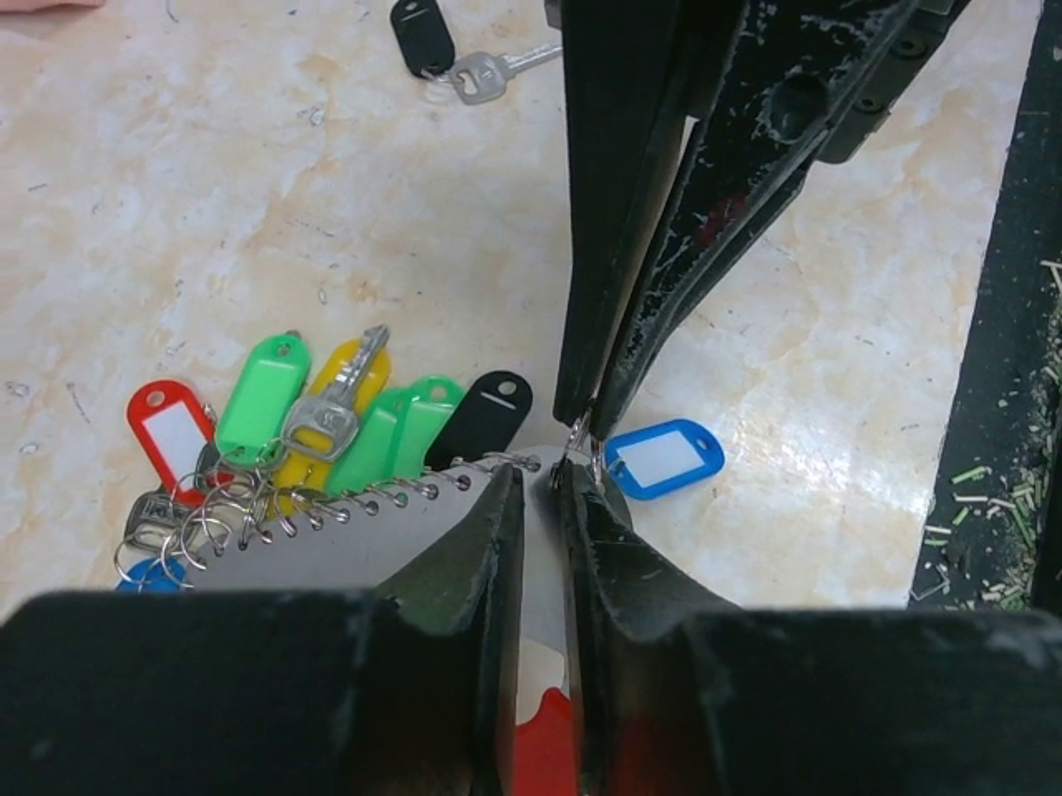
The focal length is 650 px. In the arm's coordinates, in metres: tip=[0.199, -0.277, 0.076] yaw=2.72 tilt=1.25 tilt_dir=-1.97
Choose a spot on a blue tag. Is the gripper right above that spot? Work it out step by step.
Blue tag: at (657, 460)
Going straight down, the gripper lands at: (548, 494)
Offset right in the image ≈ 0.030 m
Offset up in the image ≈ 0.021 m
Image right, in the arm's axes = (cos(yaw), sin(yaw)) = (cos(2.72), sin(2.72)) = (-0.912, 0.409)
Image up, in the arm's axes = (-sin(yaw), cos(yaw)) = (-0.409, -0.912)
Move = offset right × image right + offset up × image up = 0.030 × (-0.912, 0.409) + 0.021 × (-0.409, -0.912) = (-0.036, -0.007) m
New position = tip + move = (0.199, -0.277) + (-0.036, -0.007) = (0.163, -0.284) m
Distance to move = √((-0.036)² + (-0.007)²) = 0.037 m
Lined up (within 0.02 m)? 0.037 ≥ 0.02, so no
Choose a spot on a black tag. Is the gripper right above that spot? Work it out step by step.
Black tag: at (485, 422)
Going straight down, the gripper lands at: (548, 494)
Offset right in the image ≈ -0.024 m
Offset up in the image ≈ 0.035 m
Image right, in the arm's axes = (cos(yaw), sin(yaw)) = (cos(2.72), sin(2.72)) = (-0.912, 0.409)
Image up, in the arm's axes = (-sin(yaw), cos(yaw)) = (-0.409, -0.912)
Move = offset right × image right + offset up × image up = -0.024 × (-0.912, 0.409) + 0.035 × (-0.409, -0.912) = (0.008, -0.042) m
New position = tip + move = (0.199, -0.277) + (0.008, -0.042) = (0.207, -0.319) m
Distance to move = √(0.008² + (-0.042)²) = 0.043 m
Lined up (within 0.02 m)? 0.043 ≥ 0.02, so no
